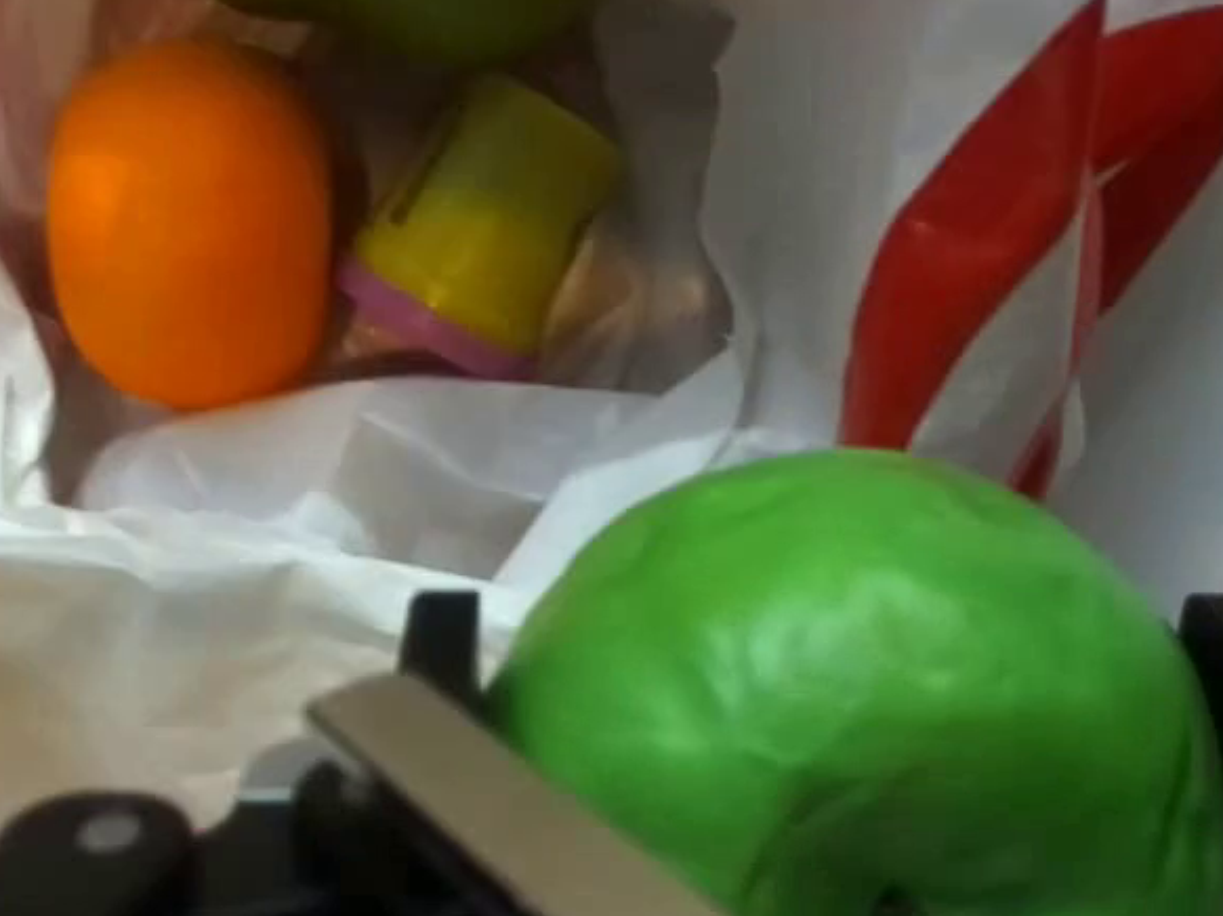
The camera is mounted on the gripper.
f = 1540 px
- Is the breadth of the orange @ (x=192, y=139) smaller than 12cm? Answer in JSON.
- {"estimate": true}
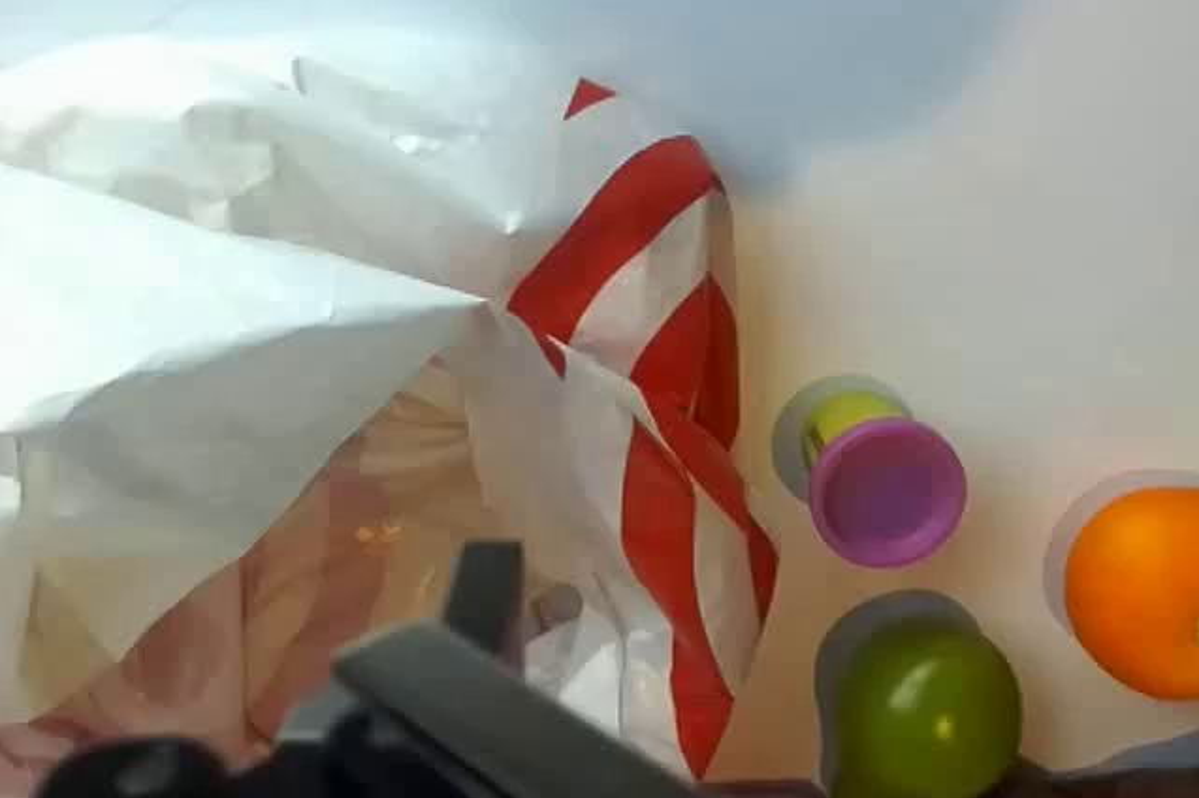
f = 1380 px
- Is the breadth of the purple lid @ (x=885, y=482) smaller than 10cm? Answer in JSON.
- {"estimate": true}
